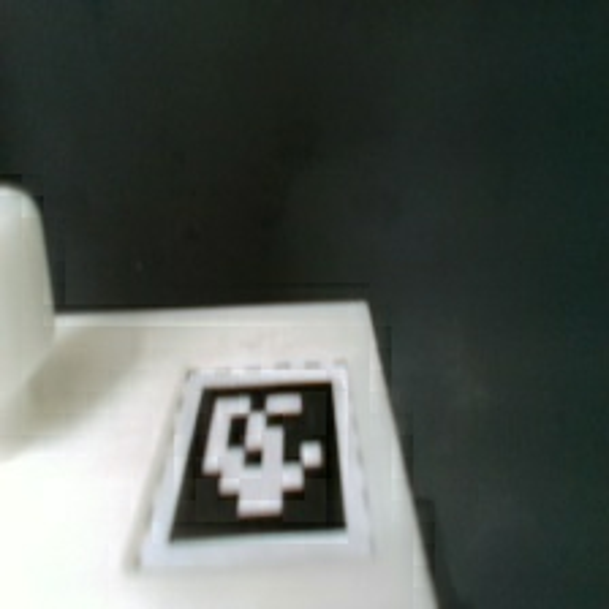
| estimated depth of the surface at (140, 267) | 129 mm |
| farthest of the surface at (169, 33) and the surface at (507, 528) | the surface at (507, 528) |
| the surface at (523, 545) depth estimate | 155 mm |
